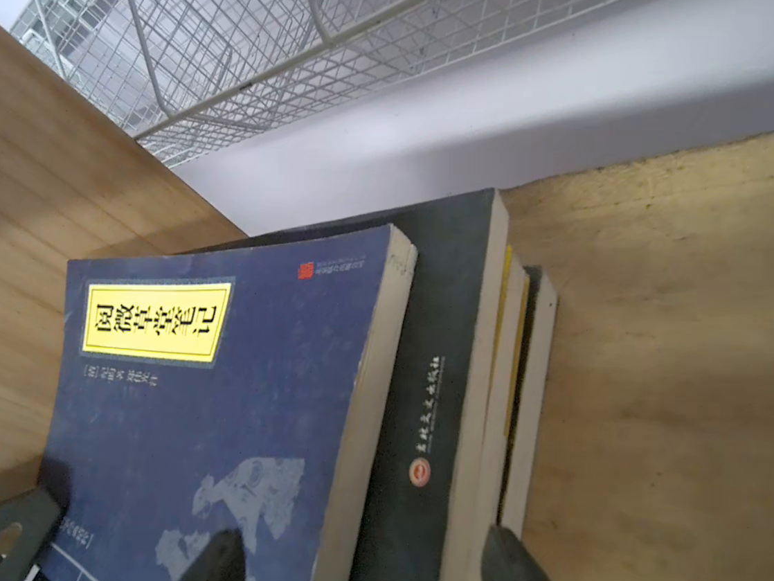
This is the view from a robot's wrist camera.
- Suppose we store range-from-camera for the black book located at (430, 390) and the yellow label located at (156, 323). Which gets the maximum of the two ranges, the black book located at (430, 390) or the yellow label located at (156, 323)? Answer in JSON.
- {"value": "the yellow label"}
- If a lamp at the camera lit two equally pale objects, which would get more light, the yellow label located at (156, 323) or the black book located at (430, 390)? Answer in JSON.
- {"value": "the black book"}
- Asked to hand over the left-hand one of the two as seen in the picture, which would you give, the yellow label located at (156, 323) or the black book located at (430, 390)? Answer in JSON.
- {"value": "the yellow label"}
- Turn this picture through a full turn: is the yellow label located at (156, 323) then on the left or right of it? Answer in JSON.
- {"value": "left"}
